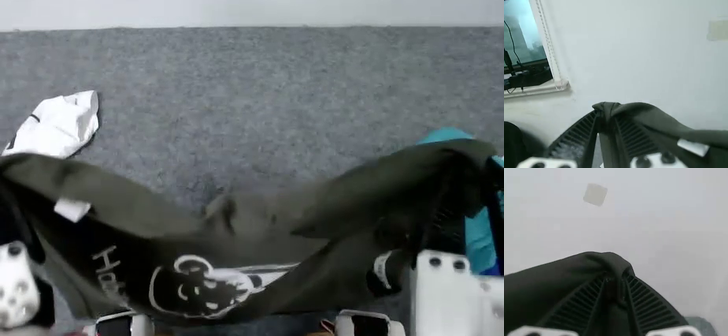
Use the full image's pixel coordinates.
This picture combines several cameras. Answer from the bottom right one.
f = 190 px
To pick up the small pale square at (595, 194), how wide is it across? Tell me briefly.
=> About 5.7 cm, judging by the image.
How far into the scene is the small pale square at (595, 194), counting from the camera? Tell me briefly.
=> Maybe 54.7 cm.
